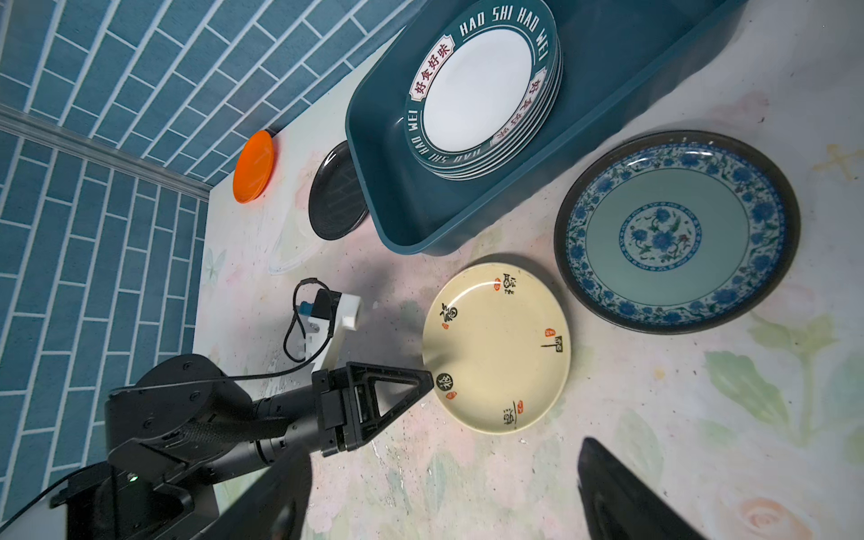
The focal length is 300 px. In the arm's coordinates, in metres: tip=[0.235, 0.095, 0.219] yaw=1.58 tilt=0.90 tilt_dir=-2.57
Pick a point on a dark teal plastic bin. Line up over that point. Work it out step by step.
Dark teal plastic bin: pixel (634, 46)
Where the gripper would land: (570, 398)
Error right in the picture ≈ 0.091 m
Error up in the picture ≈ 0.295 m
Picture right, in the arm's axes = (cos(yaw), sin(yaw)) = (cos(1.58), sin(1.58)) = (-0.009, 1.000)
Picture up, in the arm's axes = (-sin(yaw), cos(yaw)) = (-1.000, -0.009)
Move = error right × picture right + error up × picture up = 0.091 × (-0.009, 1.000) + 0.295 × (-1.000, -0.009) = (-0.296, 0.088) m
Target = tip + move = (0.235, 0.095) + (-0.296, 0.088) = (-0.061, 0.183) m
Length of the move = √((-0.296)² + 0.088²) = 0.309 m
Already lined up (within 0.02 m)? 0.309 ≥ 0.02, so no
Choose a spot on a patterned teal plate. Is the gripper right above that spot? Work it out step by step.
Patterned teal plate: pixel (679, 222)
Where the gripper would land: (570, 398)
Error right in the picture ≈ 0.097 m
Error up in the picture ≈ 0.129 m
Picture right, in the arm's axes = (cos(yaw), sin(yaw)) = (cos(1.58), sin(1.58)) = (-0.009, 1.000)
Picture up, in the arm's axes = (-sin(yaw), cos(yaw)) = (-1.000, -0.009)
Move = error right × picture right + error up × picture up = 0.097 × (-0.009, 1.000) + 0.129 × (-1.000, -0.009) = (-0.130, 0.096) m
Target = tip + move = (0.235, 0.095) + (-0.130, 0.096) = (0.105, 0.191) m
Length of the move = √((-0.130)² + 0.096²) = 0.162 m
Lined up (within 0.02 m)? 0.162 ≥ 0.02, so no
